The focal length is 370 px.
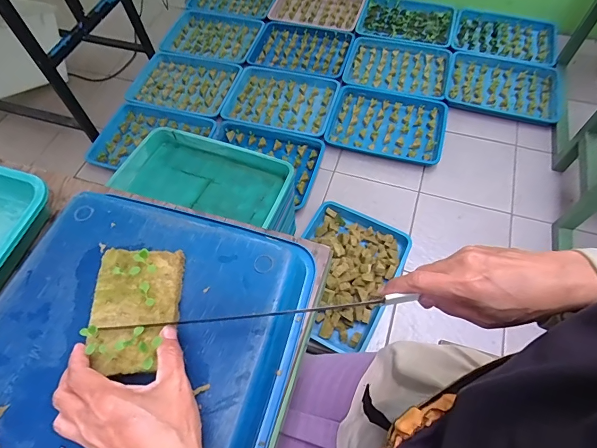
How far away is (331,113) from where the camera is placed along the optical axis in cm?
138.7

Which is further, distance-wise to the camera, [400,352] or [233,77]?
[233,77]

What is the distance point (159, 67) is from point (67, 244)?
141.2 centimetres

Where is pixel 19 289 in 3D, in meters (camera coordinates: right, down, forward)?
(-0.279, 0.066, 0.365)

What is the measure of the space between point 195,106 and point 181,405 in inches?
54.30

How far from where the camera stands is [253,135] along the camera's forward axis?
4.394ft

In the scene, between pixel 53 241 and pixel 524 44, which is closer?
pixel 53 241

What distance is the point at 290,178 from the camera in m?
0.89

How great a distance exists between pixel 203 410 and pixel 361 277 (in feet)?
2.56

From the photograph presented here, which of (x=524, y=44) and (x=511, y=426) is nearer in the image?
(x=511, y=426)

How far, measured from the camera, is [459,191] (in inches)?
47.72

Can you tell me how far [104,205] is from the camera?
1.332 feet

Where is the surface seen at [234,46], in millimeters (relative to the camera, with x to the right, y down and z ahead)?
(-281, -778, 1606)

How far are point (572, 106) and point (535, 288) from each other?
4.634 feet

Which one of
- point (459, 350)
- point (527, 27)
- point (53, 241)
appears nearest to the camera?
point (53, 241)

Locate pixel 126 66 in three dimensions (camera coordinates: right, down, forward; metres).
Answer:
(-0.794, -0.725, 1.683)

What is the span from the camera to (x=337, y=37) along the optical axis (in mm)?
1601

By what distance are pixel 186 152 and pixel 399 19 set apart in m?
1.27

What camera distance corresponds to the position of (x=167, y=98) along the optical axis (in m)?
1.48

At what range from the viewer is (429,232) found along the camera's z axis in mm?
1163

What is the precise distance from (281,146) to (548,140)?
940 mm

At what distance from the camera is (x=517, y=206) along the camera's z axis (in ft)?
3.88

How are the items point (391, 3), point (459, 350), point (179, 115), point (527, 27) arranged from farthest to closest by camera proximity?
point (391, 3), point (527, 27), point (179, 115), point (459, 350)
